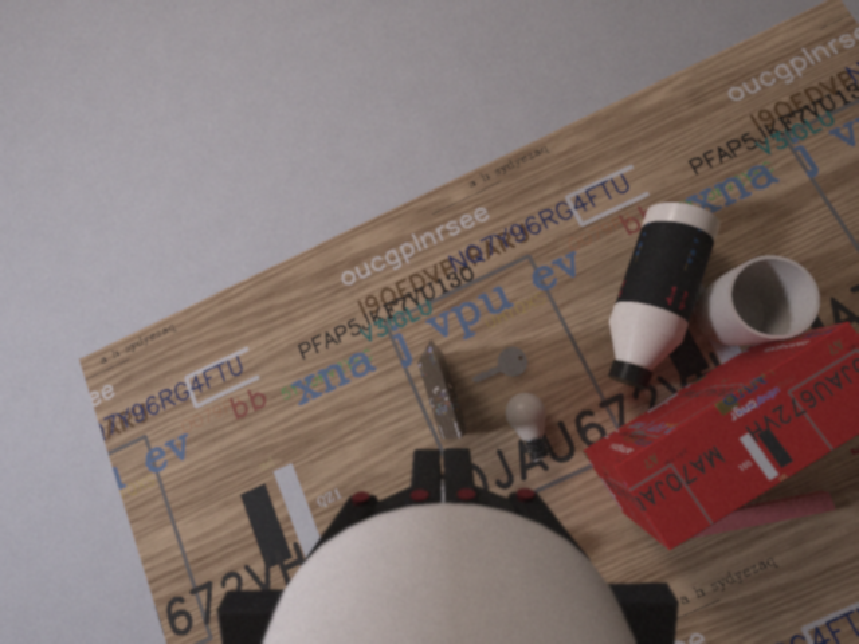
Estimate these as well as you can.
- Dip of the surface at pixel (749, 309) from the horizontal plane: 0°
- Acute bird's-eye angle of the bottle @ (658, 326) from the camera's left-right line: 69°
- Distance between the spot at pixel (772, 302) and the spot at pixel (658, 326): 0.11 m
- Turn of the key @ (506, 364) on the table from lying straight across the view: 42°
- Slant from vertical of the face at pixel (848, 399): 90°
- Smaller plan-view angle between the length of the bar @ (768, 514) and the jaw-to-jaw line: 11°
